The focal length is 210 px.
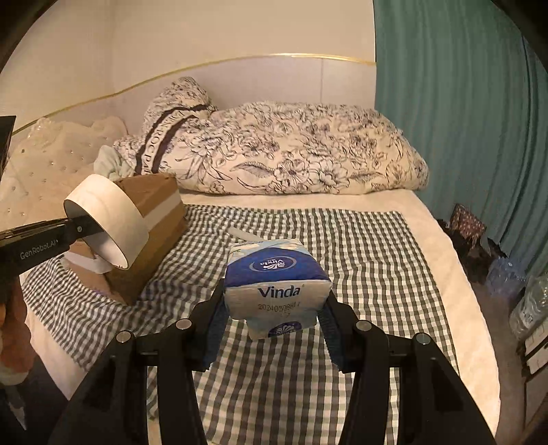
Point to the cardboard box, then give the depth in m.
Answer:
[151,219], 0.370 m

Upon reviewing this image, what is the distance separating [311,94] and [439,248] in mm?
1108

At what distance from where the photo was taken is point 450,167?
1.12m

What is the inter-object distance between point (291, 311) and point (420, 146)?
154.9 centimetres

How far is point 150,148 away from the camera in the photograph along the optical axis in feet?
2.04

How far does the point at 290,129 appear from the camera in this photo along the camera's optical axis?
0.74m

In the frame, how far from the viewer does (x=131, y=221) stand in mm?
124

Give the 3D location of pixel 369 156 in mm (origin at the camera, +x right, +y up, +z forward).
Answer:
(323, 250, 634)

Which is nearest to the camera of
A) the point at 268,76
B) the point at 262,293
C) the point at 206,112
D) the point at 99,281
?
the point at 262,293

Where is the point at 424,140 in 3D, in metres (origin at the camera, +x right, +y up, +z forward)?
(1.036, 0.614, 1.078)

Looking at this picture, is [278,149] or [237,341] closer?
[237,341]

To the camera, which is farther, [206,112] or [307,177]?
[206,112]

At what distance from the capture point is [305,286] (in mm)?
95

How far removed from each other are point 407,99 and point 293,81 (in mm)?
740

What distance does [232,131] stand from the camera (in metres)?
0.66

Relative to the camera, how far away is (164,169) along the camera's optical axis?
0.63 m

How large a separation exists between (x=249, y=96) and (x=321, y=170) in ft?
2.96

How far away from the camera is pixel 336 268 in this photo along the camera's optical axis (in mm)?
399
